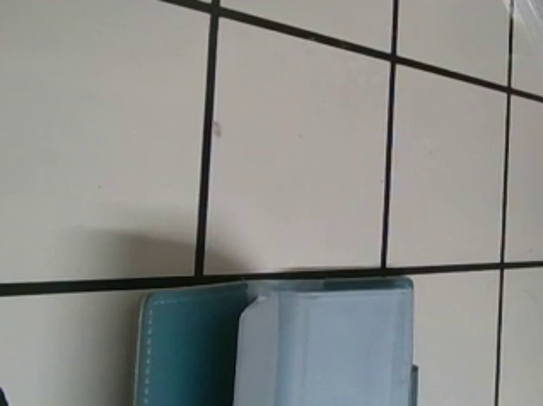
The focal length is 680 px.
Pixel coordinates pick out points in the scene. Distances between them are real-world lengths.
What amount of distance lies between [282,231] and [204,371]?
6.8 cm

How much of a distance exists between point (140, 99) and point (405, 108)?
0.454 feet

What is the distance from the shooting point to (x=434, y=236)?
0.335 meters

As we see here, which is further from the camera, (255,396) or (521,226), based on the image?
(521,226)

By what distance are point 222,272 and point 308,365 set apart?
51 mm

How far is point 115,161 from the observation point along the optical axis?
0.749ft

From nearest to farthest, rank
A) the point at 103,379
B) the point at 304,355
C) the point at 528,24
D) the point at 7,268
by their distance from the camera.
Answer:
the point at 7,268 → the point at 103,379 → the point at 304,355 → the point at 528,24

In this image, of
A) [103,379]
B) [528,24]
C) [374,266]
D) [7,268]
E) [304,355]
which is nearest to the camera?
[7,268]

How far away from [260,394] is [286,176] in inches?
3.33

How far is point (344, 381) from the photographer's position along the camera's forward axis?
278 mm

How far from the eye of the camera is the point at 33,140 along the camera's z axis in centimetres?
21.1

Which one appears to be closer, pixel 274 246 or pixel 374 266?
pixel 274 246

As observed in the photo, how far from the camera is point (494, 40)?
0.362 meters

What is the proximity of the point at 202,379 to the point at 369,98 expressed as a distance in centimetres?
14.5

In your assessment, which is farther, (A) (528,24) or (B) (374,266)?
(A) (528,24)

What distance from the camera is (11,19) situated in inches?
8.10

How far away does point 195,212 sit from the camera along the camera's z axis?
24.8 cm

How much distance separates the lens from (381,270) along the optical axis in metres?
0.311

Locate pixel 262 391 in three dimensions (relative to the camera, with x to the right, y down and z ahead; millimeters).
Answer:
(-3, 67, 246)

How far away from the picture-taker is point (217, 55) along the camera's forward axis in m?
0.251

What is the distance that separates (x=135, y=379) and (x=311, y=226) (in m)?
0.100

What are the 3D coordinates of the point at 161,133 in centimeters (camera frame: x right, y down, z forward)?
(-3.8, -2.4, 23.8)

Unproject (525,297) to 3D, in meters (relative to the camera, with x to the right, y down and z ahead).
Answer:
(0.150, 0.056, 0.390)
